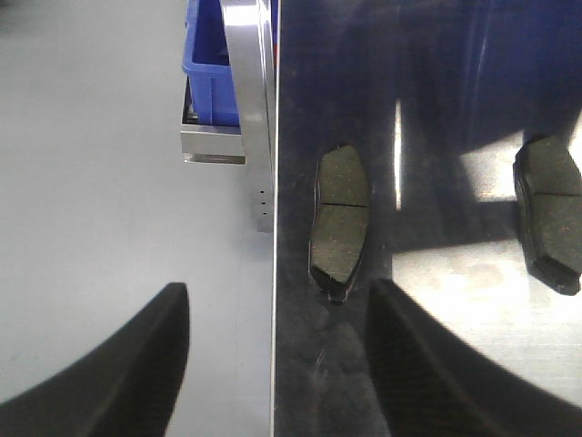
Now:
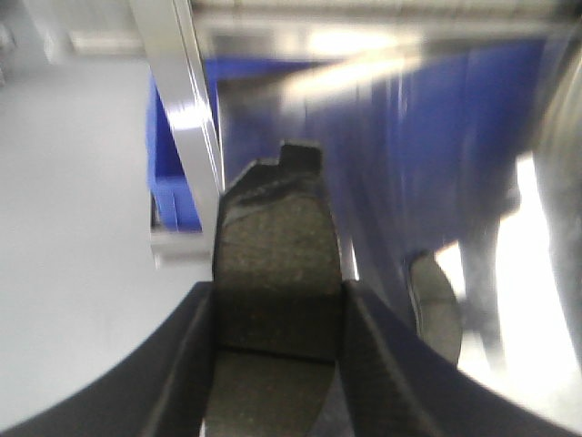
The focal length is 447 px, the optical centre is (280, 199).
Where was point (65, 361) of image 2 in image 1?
[86, 254]
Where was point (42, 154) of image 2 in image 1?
[75, 41]
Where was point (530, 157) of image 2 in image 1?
out of view
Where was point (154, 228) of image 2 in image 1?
[186, 119]
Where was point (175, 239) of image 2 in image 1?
[208, 135]
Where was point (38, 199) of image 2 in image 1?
[69, 89]
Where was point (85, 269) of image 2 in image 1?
[112, 165]
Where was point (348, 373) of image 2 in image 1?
on the gripper
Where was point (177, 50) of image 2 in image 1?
out of view
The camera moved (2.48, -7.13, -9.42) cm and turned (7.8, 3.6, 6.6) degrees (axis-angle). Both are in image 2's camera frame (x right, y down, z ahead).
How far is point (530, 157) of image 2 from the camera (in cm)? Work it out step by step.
Match in image 1: out of view, so can't triangulate
Depth ≈ 50.5 cm
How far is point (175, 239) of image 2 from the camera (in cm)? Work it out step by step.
Match in image 1: (208, 135)
Lens distortion: small
Corrected for the turn = (208, 135) rotated by (-7.8, -3.6, -6.6) degrees = (176, 206)
Parallax in y = 206 - 239 = -33 px
Pixels from centre = 206 - 199 = 7 px
Depth = (focal length · move down - pixels from centre · move ahead) / parallax = (447 · (-7.13) - 7 · (-9.42)) / (-33) = (-3187.11 - (-65.94)) / (-33) = -3121.17 / (-33) = 94.6 cm
